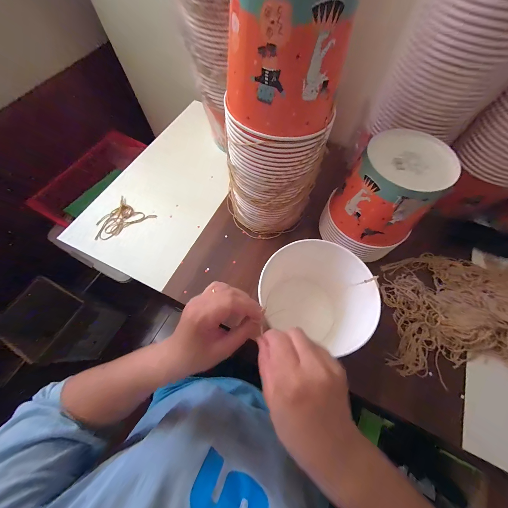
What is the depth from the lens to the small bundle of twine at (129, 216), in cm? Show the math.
Edge pixels: (95, 239), (153, 214)
True size across the line of sight ≈ 14.6 cm
Apparent size = √((153 − 95)² + (239 − 214)²) = 63 px
Focal length ≈ 210 px
Distance = focal length × true size ÷ apparent size = 210 × 14.6 ÷ 63 = 48.7 cm
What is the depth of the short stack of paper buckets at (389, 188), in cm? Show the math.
Edge pixels: (433, 136), (349, 250)
True size across the line of sight ≈ 26.2 cm
Apparent size = √((433 − 349)² + (250 − 136)²) = 142 px
Distance = focal length × true size ÷ apparent size = 210 × 26.2 ÷ 142 = 38.7 cm
